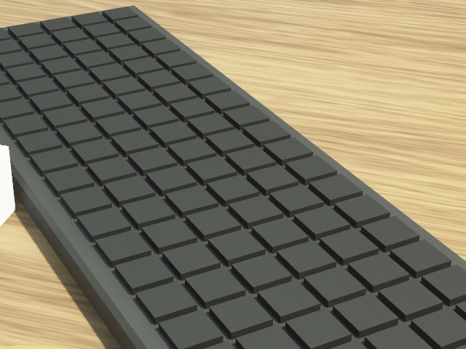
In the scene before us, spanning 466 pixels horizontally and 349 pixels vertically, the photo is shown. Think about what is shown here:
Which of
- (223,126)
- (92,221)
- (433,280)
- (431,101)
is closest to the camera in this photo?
(433,280)

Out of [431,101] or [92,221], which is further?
[431,101]

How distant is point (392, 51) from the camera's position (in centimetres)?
59.3

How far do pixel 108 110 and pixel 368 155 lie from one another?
0.407ft

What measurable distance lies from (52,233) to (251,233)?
0.079 m

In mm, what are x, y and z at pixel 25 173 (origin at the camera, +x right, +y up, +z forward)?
(-89, 0, 435)

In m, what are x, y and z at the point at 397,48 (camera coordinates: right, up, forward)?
(0.096, 0.074, 0.598)

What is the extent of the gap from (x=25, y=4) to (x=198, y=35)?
12.3 cm

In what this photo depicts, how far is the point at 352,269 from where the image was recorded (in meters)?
0.371

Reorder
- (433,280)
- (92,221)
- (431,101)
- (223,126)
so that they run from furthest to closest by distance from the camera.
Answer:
(431,101) > (223,126) > (92,221) > (433,280)

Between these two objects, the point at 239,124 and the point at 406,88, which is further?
the point at 406,88

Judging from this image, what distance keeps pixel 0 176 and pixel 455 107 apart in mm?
241

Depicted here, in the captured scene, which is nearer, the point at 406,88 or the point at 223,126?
the point at 223,126

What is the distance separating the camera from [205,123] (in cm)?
47.2

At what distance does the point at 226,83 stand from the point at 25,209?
0.426ft

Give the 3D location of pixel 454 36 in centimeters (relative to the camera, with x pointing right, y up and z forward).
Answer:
(13.3, 8.3, 61.5)

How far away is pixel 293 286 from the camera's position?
36.0cm

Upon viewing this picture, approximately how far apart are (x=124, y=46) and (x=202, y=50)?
58 millimetres

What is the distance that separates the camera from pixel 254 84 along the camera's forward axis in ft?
1.807

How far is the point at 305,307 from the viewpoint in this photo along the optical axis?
13.77 inches

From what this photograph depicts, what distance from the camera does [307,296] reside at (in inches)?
13.98

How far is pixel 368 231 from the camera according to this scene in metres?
0.392

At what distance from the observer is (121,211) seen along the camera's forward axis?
40.9 centimetres
